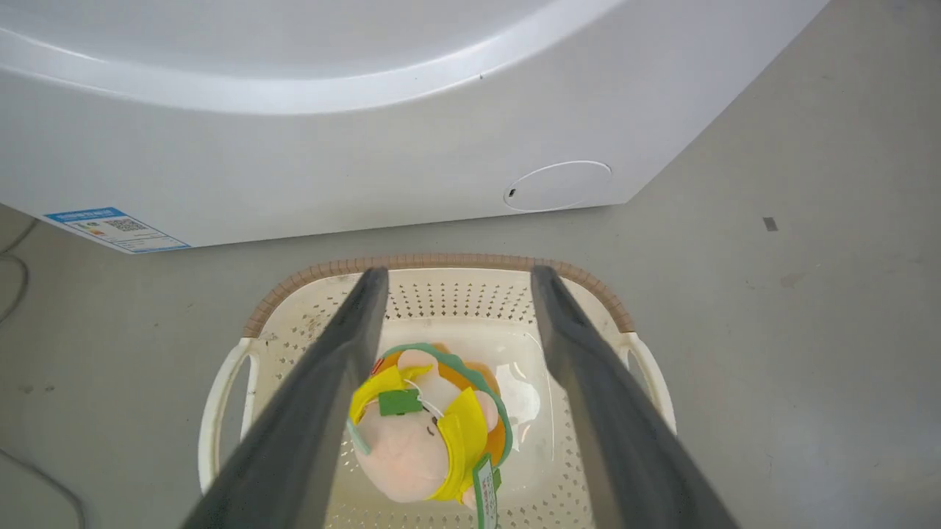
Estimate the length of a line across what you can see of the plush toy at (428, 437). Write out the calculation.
Real span ≈ 12.2 cm
Edges: (424, 499), (436, 344)
Span in the image = sqrt((436 - 424)^2 + (499 - 344)^2) = 155 px
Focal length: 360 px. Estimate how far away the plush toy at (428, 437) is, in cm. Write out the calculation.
Depth = focal length * real span / span in the image = 360 * 12.2 / 155 = 28.3 cm
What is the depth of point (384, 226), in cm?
43.0
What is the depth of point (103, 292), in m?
0.437
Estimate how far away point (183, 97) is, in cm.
21.8
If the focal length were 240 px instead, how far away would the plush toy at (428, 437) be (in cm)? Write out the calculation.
Depth = focal length * real span / span in the image = 240 * 12.2 / 155 = 18.9 cm
